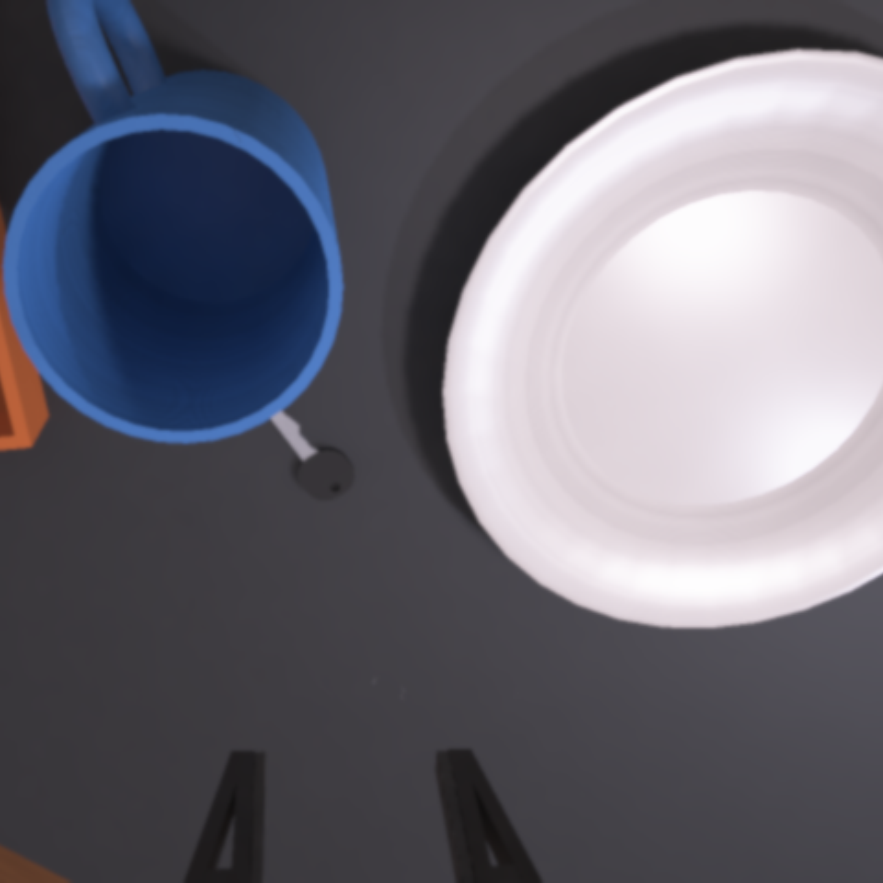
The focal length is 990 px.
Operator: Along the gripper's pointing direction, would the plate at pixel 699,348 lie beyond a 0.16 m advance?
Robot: yep
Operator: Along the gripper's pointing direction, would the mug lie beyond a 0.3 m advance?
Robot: nope
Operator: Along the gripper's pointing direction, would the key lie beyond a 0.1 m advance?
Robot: yep
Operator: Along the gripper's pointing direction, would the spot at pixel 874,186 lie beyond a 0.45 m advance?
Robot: nope
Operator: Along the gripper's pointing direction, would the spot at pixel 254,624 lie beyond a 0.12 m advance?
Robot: yep
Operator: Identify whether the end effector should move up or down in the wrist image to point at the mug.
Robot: up
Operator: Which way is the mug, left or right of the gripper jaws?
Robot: left
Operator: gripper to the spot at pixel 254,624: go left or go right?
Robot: left
